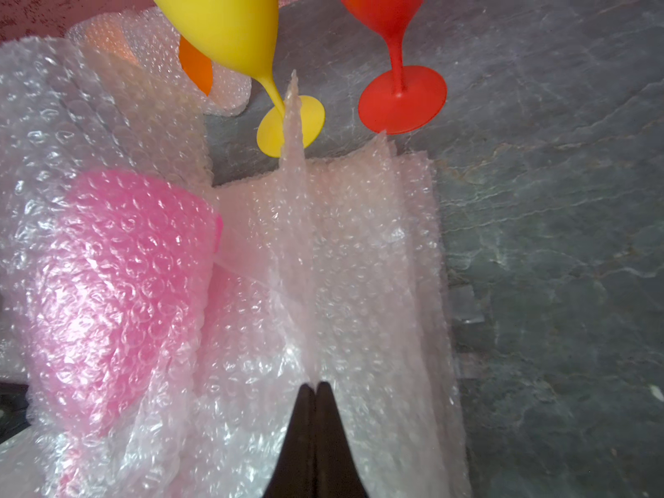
From the viewpoint, point x=534, y=372 is farther than point x=76, y=57 by approximately 4.4 centimeters.
In this image, the depth of point x=62, y=424 is roughly 12.2 centimeters.
The picture puts point x=13, y=125 at a depth of 10.6 centimeters.
From the camera's viewpoint, the farther of point x=364, y=361 and point x=92, y=203 is point x=364, y=361.
The picture puts point x=27, y=202 at a depth of 10.9 centimeters.
Measured point to point, point x=92, y=203 and point x=76, y=57 are 5.9 centimeters apart.
